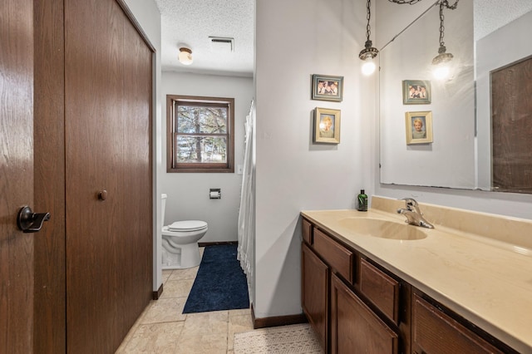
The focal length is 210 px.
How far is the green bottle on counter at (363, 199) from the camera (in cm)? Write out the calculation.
Edge pixels: (362, 189), (362, 211)
Real span: about 16.3 cm
Apparent span = 211 - 189 = 22 px
Depth = focal length * real span / apparent span = 210 * 16.3 / 22 = 155.6 cm
